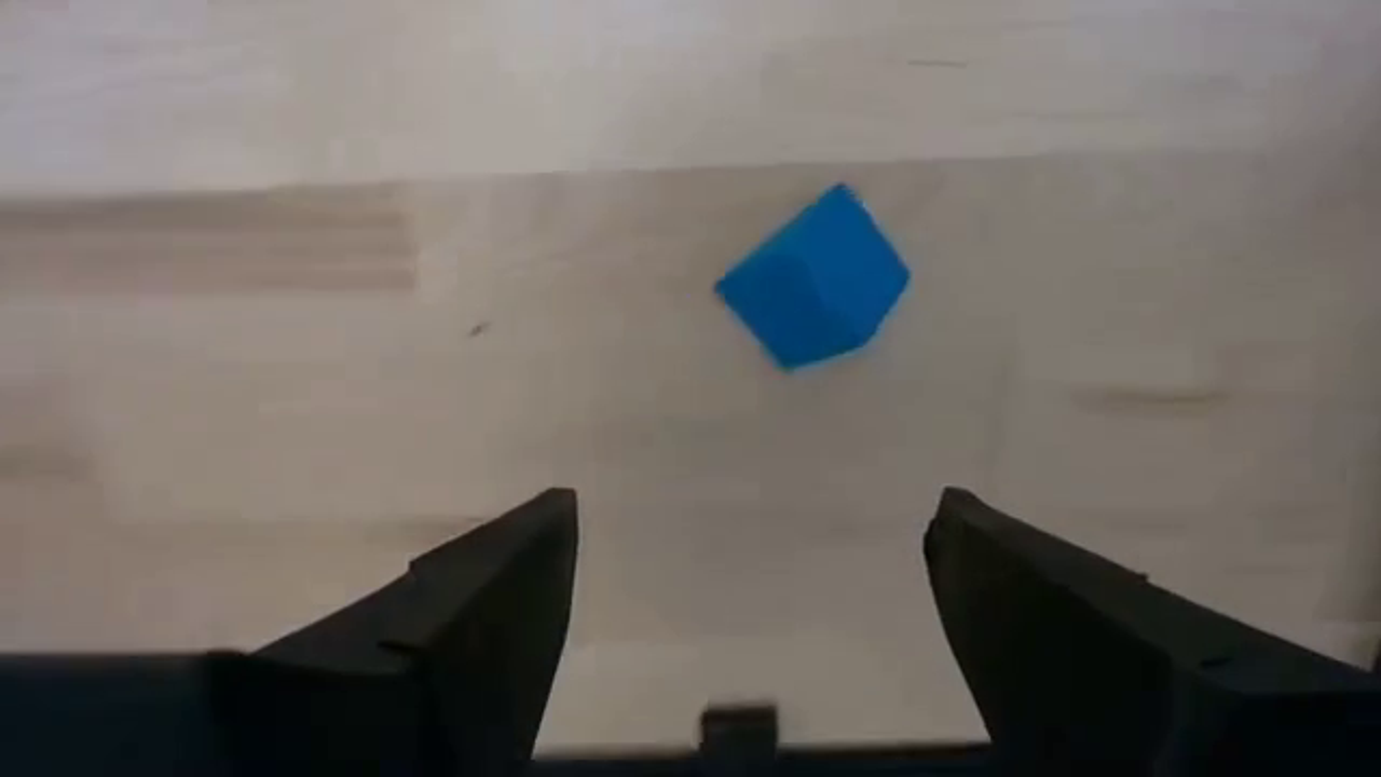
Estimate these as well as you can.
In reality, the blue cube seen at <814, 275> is 3.9 cm wide.
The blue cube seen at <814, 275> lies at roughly 17.0 cm from the camera.
